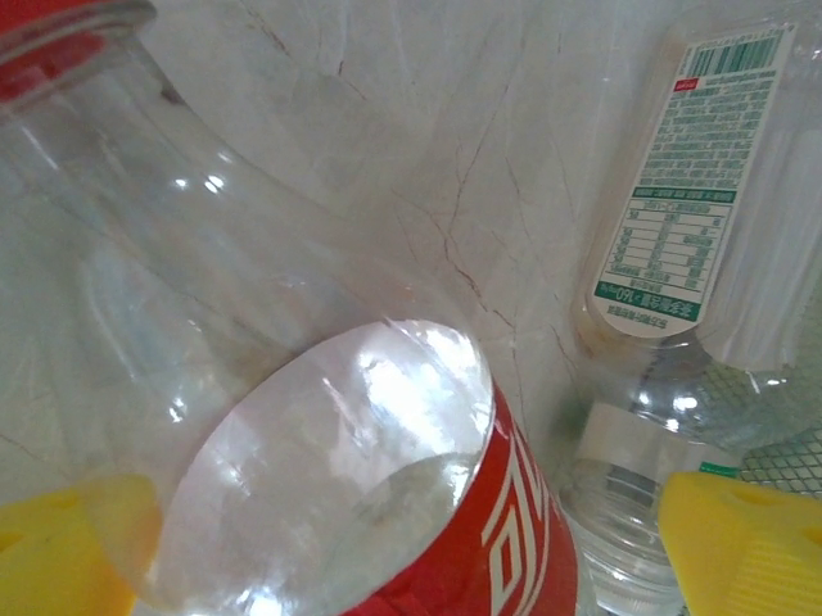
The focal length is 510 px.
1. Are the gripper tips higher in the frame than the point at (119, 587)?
yes
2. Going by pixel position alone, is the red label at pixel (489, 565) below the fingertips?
yes
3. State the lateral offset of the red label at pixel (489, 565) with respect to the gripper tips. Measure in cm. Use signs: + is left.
-1.1
